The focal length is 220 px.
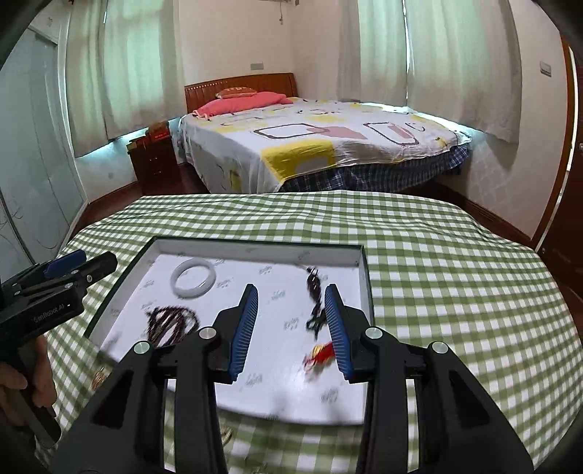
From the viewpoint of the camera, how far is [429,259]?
0.294 meters

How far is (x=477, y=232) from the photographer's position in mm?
362

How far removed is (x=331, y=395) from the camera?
6.54 inches

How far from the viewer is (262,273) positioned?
0.298 metres

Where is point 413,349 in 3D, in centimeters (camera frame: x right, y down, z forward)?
(4.7, 4.4, 6.8)

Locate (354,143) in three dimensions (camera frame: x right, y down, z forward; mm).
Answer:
(197, -286, 648)

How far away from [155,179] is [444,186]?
254.7cm

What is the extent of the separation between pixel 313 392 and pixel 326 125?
0.876 m

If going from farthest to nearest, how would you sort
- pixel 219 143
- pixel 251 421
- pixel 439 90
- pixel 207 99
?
1. pixel 207 99
2. pixel 439 90
3. pixel 219 143
4. pixel 251 421

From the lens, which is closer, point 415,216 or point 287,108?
point 415,216

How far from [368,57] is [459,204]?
137.1cm

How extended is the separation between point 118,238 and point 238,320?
485 mm

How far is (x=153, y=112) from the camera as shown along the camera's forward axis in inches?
68.54

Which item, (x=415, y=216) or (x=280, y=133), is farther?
(x=280, y=133)

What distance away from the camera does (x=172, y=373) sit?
0.061 metres

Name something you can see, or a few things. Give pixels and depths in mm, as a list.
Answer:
- red-and-gold trinket (319,356): 190 mm

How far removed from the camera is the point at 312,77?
214.5 centimetres

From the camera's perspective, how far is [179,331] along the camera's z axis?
22.1 centimetres
